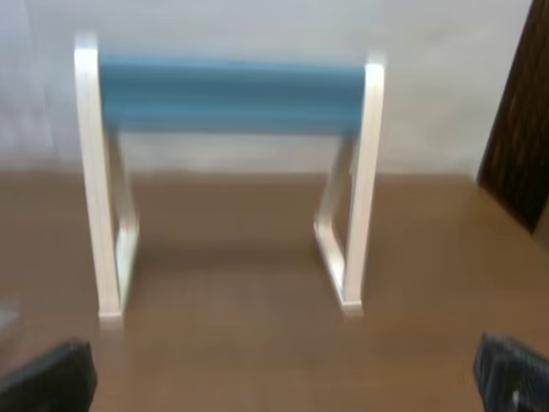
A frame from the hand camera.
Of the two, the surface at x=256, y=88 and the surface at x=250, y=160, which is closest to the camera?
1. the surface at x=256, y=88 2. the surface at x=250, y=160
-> 1
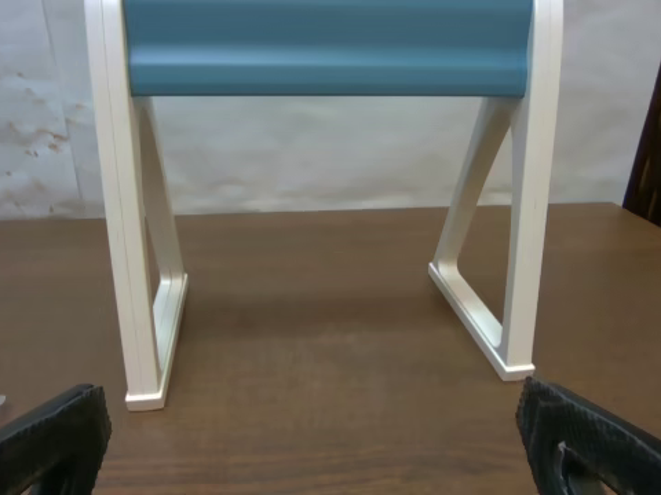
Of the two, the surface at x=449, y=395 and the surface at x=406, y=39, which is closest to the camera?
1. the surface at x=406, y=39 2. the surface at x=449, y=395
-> 1
